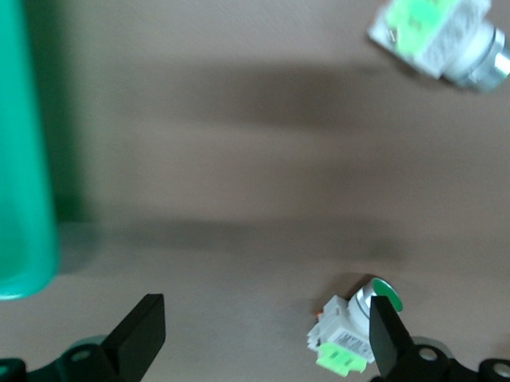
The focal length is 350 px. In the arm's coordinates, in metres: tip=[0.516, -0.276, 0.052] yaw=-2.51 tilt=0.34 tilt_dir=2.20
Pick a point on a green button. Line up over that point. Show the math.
Green button: pixel (346, 342)
Where the gripper would land: (273, 233)
Offset right in the picture ≈ 0.044 m
Offset up in the picture ≈ -0.063 m
Picture right, in the arm's axes = (cos(yaw), sin(yaw)) = (cos(-2.51), sin(-2.51)) = (-0.807, -0.590)
Picture up, in the arm's axes = (-sin(yaw), cos(yaw)) = (0.590, -0.807)
Move = offset right × picture right + offset up × picture up = 0.044 × (-0.807, -0.590) + (-0.063) × (0.590, -0.807) = (-0.073, 0.025) m
Goal = tip + move = (0.516, -0.276) + (-0.073, 0.025) = (0.443, -0.251) m
Distance to move = √((-0.073)² + 0.025²) = 0.077 m
Lined up before moving (within 0.02 m)? 0.077 ≥ 0.02, so no
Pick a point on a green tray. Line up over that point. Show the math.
Green tray: pixel (22, 132)
Where the gripper would land: (273, 233)
Offset right in the picture ≈ -0.112 m
Offset up in the picture ≈ 0.078 m
Picture right, in the arm's axes = (cos(yaw), sin(yaw)) = (cos(-2.51), sin(-2.51)) = (-0.807, -0.590)
Picture up, in the arm's axes = (-sin(yaw), cos(yaw)) = (0.590, -0.807)
Move = offset right × picture right + offset up × picture up = -0.112 × (-0.807, -0.590) + 0.078 × (0.590, -0.807) = (0.136, 0.003) m
Goal = tip + move = (0.516, -0.276) + (0.136, 0.003) = (0.652, -0.273) m
Distance to move = √(0.136² + 0.003²) = 0.136 m
Lined up before moving (within 0.02 m)? 0.136 ≥ 0.02, so no
